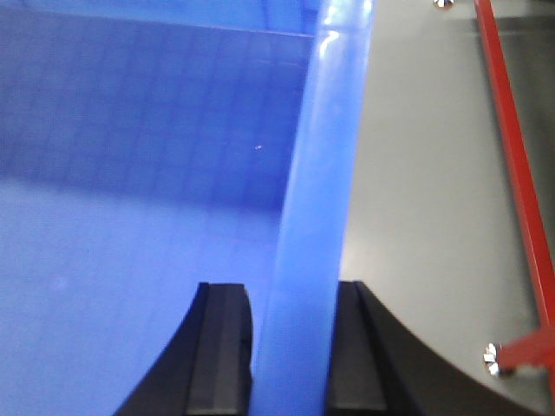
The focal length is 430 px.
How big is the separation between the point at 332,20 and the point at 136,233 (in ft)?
0.576

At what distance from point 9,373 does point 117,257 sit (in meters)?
0.086

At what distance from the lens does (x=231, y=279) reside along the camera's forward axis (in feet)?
0.832

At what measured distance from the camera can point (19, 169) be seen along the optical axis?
0.963 feet

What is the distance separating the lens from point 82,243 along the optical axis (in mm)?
269

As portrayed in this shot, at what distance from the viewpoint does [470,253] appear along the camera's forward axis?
1.021 meters

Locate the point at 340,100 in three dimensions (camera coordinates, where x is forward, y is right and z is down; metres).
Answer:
(0.145, 0.021, -0.031)

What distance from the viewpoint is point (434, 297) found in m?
1.010

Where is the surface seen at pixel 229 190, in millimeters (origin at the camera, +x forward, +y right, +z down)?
(277, -31, -2)

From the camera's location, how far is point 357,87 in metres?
0.149

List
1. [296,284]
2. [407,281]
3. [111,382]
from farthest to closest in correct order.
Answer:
[407,281] > [111,382] > [296,284]

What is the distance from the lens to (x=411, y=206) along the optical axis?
1037mm

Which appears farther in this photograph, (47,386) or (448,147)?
(448,147)

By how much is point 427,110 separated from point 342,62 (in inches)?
38.91

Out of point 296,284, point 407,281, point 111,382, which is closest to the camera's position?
point 296,284

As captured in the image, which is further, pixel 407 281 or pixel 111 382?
pixel 407 281

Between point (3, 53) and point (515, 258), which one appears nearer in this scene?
point (3, 53)

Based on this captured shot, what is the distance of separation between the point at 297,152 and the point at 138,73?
0.209 meters

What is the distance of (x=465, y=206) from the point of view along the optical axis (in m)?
1.035

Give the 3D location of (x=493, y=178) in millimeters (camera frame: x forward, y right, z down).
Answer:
(1043, 524, -38)

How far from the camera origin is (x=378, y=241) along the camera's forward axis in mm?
1029

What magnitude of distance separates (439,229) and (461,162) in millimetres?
174

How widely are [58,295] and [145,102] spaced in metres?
0.138
